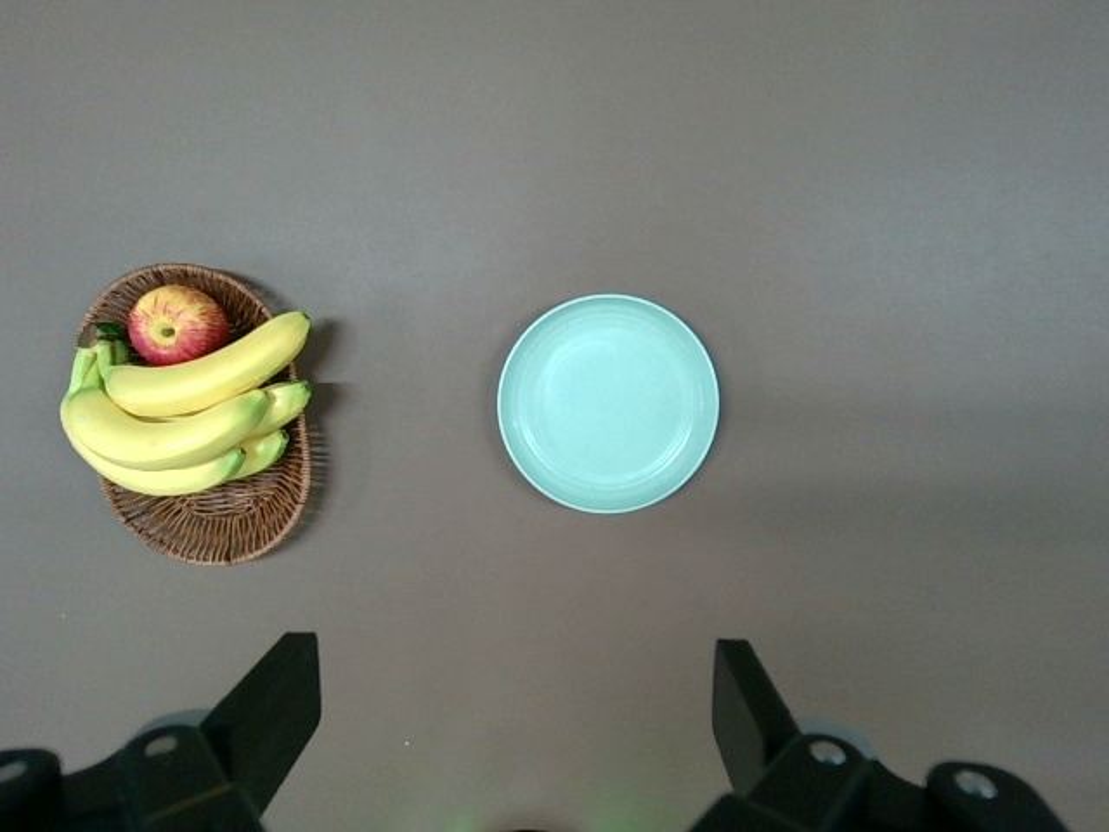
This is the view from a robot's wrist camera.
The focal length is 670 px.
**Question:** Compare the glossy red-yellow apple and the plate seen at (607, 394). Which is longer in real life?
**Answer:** the plate

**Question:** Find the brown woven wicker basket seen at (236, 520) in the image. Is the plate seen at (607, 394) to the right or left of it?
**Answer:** right

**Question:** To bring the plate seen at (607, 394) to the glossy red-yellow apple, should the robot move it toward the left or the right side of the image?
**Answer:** left

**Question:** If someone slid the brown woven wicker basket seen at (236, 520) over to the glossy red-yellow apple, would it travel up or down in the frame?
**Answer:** up

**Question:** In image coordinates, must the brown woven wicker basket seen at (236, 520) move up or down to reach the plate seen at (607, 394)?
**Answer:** up

